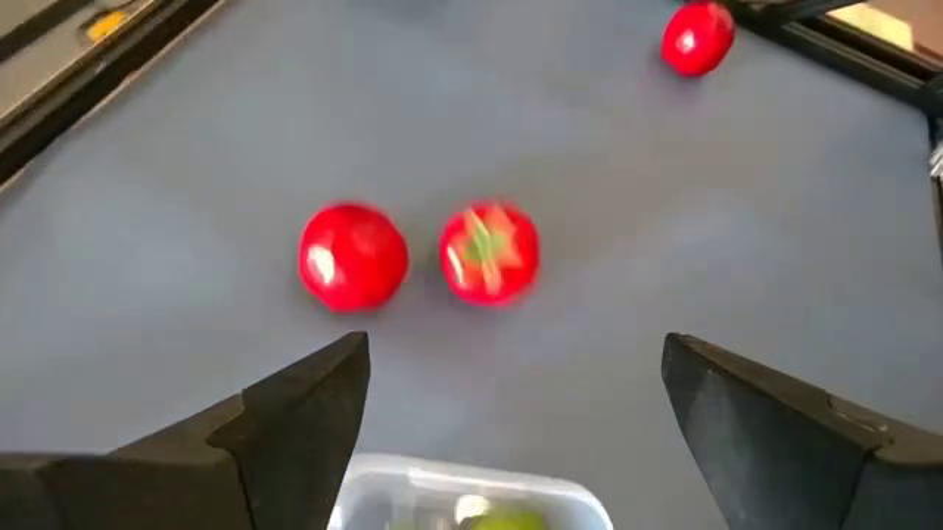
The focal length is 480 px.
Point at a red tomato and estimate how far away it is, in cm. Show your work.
Position in the image: (351, 252)
Opposite edges: (313, 218), (391, 296)
Size in the image = sqrt((391 - 313)^2 + (296 - 218)^2) = 110 px
Physical size: about 6.8 cm
Depth = focal length * physical size / size in the image = 480 * 6.8 / 110 = 29.7 cm
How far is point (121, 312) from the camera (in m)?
0.304
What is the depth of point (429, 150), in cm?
40.1
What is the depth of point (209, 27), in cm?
41.1
